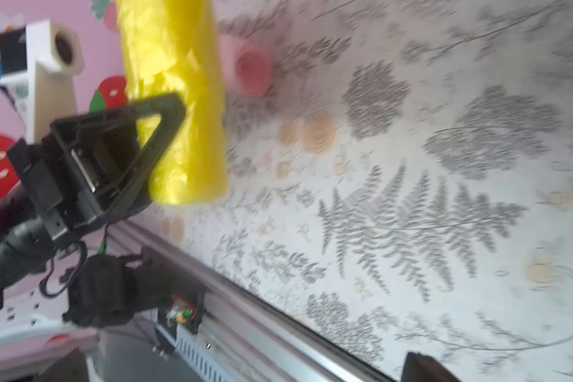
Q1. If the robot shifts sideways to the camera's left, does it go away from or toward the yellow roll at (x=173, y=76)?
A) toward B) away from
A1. A

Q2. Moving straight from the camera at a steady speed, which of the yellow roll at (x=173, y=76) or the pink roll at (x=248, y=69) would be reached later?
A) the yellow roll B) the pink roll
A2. B

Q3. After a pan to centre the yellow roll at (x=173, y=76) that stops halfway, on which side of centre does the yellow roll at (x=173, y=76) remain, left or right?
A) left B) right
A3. A

